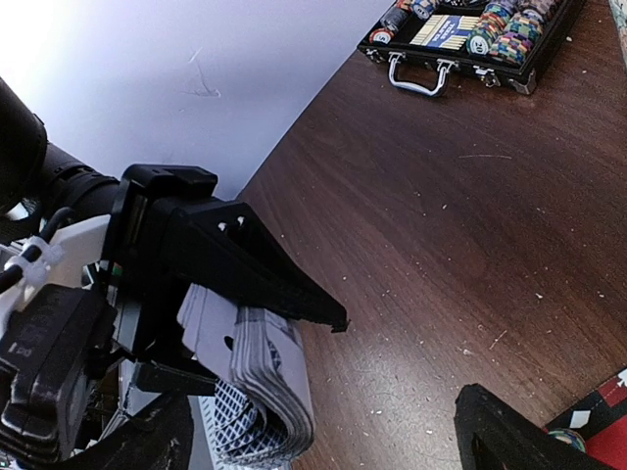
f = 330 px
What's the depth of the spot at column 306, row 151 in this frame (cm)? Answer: 50.3 cm
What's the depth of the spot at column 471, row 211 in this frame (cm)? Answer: 26.9 cm
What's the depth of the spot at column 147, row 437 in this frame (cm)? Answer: 6.6 cm
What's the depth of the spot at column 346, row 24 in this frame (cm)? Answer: 54.0 cm
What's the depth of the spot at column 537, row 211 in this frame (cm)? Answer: 22.3 cm
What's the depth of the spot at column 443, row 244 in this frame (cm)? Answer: 27.8 cm
